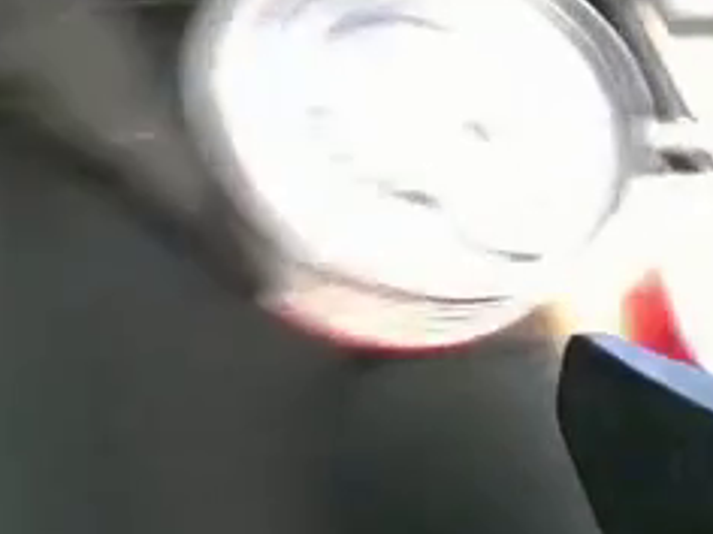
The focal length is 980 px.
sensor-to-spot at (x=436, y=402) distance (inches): 19.1
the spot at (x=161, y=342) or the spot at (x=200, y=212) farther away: spot at (x=161, y=342)
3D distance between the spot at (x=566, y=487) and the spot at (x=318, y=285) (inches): 13.3
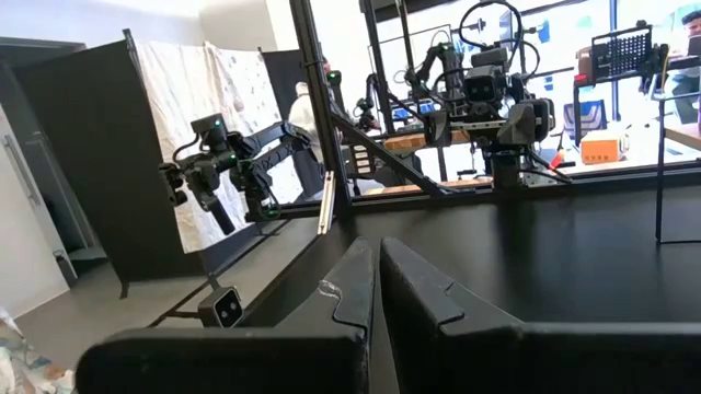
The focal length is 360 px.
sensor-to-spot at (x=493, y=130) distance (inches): 22.1
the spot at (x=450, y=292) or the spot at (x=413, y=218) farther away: spot at (x=413, y=218)
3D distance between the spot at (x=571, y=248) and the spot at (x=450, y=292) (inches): 20.0
